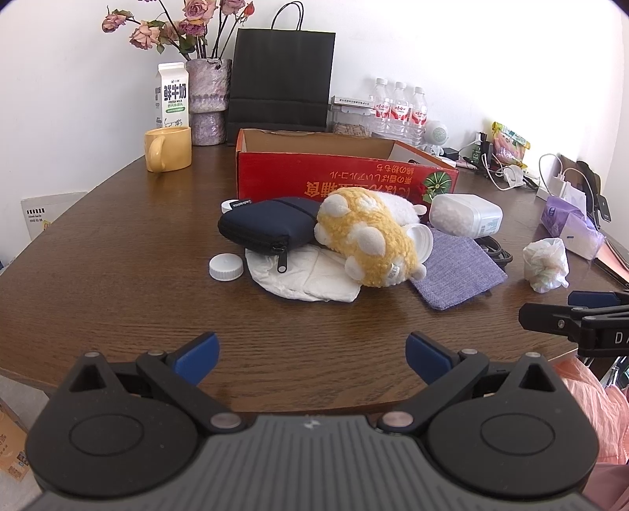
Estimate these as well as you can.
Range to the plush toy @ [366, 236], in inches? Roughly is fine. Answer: 8 in
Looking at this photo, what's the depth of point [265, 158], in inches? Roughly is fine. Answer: 13 in
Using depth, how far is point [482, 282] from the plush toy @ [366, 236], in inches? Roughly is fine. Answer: 5 in
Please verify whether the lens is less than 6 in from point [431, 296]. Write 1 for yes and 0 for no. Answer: 0
